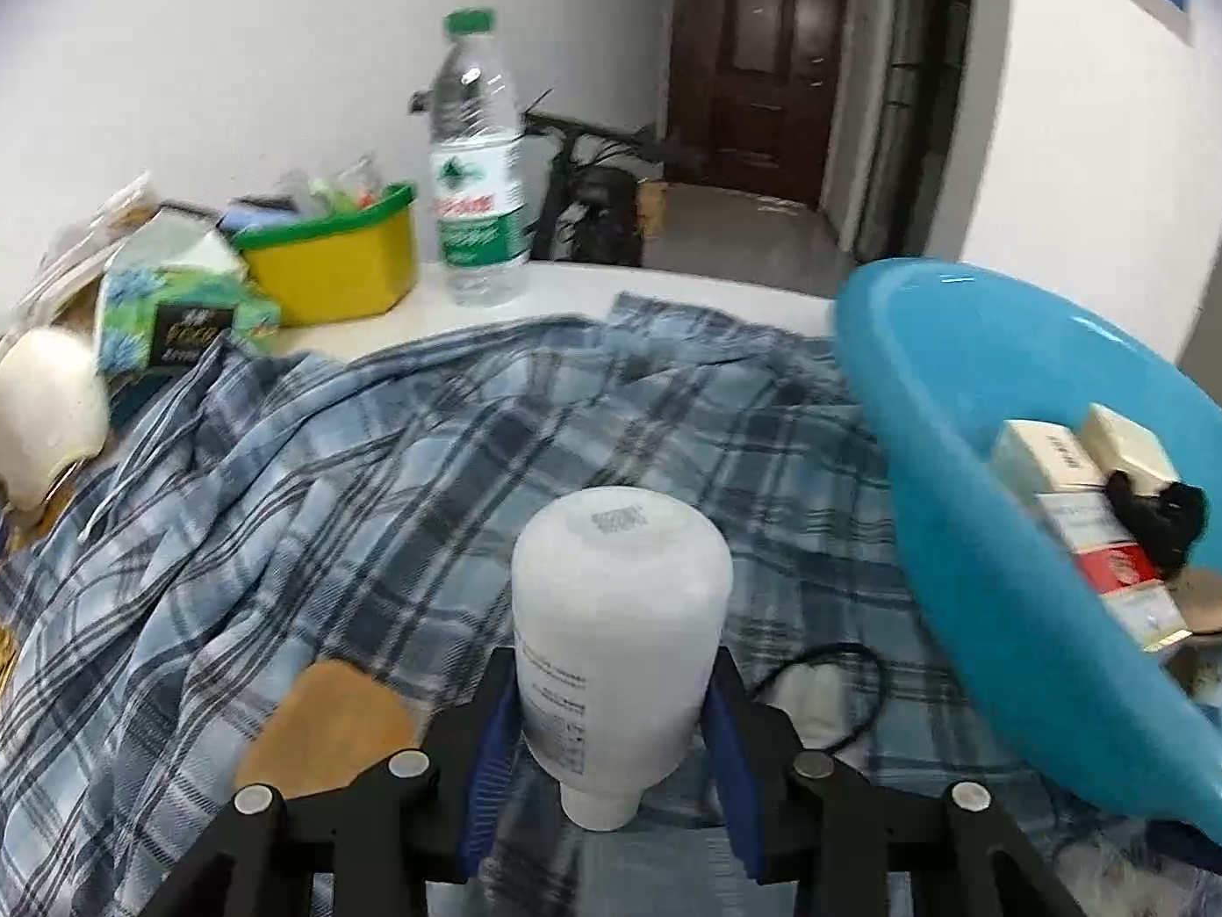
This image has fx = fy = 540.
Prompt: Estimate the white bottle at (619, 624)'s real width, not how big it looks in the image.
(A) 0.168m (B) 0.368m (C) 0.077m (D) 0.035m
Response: D

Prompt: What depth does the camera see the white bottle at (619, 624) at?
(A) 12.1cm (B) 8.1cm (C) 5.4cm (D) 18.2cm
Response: B

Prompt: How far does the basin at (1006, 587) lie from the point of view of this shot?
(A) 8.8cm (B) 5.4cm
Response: A

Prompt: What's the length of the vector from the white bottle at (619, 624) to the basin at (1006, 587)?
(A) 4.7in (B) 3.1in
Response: B

